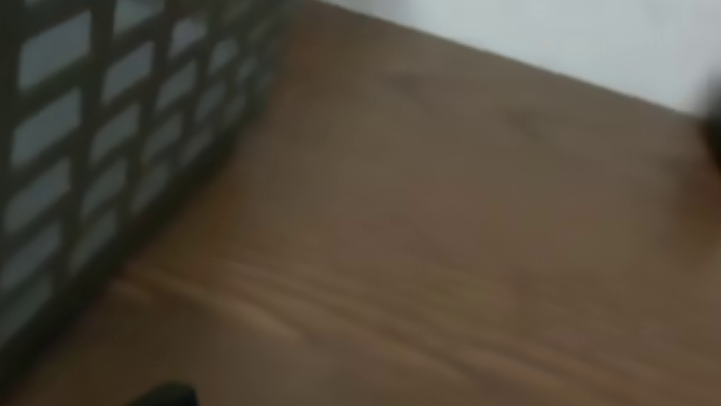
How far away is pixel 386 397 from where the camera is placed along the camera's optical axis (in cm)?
30.7

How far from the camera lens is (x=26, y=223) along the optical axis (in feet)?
0.731

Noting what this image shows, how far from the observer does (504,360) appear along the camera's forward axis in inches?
13.16

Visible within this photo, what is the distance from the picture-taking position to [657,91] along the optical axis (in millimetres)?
596

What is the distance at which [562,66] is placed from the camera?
1.977 ft

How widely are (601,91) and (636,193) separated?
14.6 centimetres

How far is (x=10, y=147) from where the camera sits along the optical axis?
0.642 ft

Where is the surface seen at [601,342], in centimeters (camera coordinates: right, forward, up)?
(11.7, 35.6, -6.8)

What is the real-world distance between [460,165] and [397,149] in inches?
1.53

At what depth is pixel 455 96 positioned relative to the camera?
0.527 meters

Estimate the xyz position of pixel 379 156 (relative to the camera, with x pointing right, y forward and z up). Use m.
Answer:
(0.012, 0.445, 0.027)

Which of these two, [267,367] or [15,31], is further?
[267,367]

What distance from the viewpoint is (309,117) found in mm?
461

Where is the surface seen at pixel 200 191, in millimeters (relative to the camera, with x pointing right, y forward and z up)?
(-76, 387, 6)

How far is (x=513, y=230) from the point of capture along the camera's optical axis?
41.2 centimetres

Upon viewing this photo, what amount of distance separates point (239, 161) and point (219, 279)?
0.090m

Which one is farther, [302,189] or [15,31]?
[302,189]

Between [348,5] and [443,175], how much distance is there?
229 mm

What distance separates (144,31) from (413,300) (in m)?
0.177

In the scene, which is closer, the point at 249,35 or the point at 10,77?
the point at 10,77

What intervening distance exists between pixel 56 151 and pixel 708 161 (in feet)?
1.530

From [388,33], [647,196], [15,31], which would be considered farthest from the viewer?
[388,33]

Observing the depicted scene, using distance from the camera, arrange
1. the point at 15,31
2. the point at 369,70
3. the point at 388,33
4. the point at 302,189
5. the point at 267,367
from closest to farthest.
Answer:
the point at 15,31 → the point at 267,367 → the point at 302,189 → the point at 369,70 → the point at 388,33
